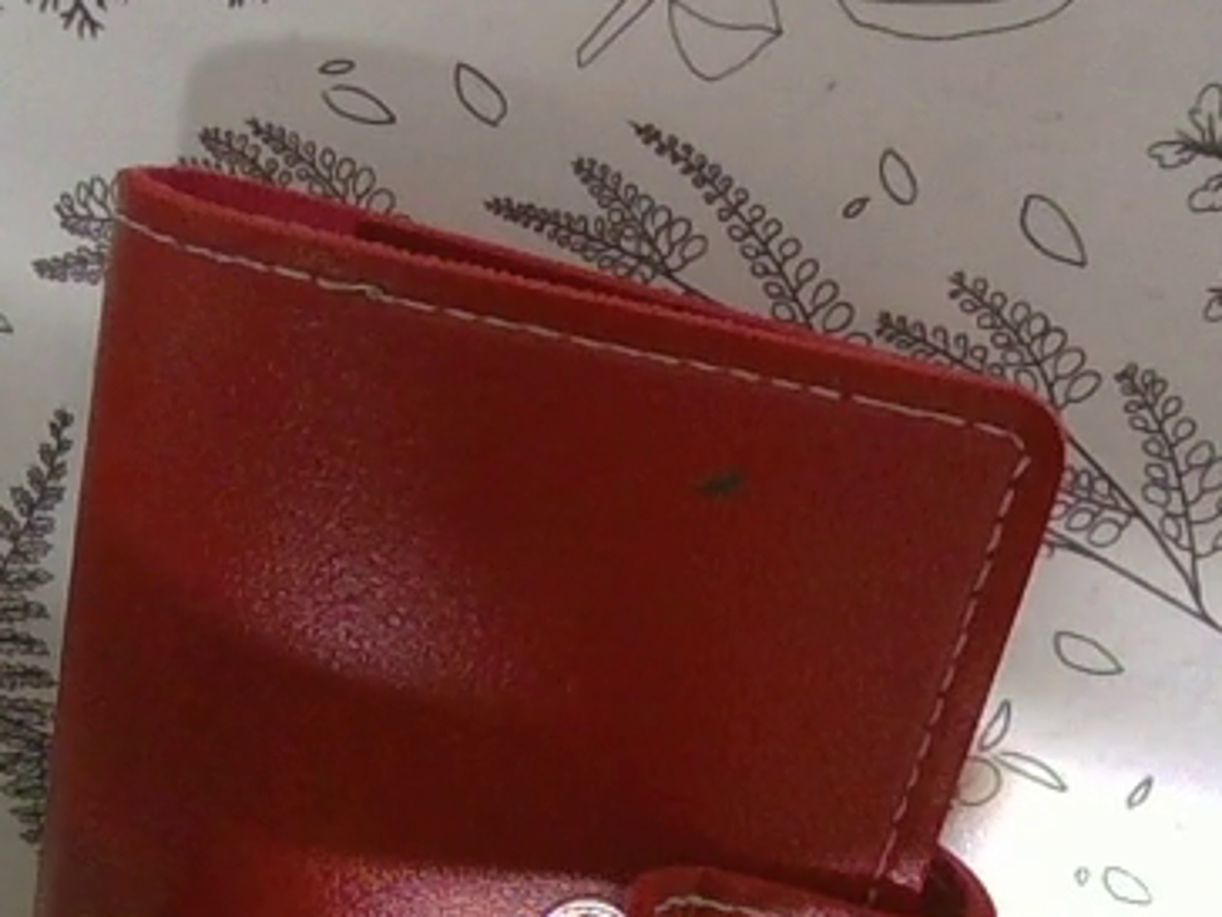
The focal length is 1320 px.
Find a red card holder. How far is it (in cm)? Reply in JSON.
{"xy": [518, 599], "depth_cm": 10.0}
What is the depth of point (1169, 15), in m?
0.100
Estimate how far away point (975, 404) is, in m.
0.095
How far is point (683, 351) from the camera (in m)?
0.094
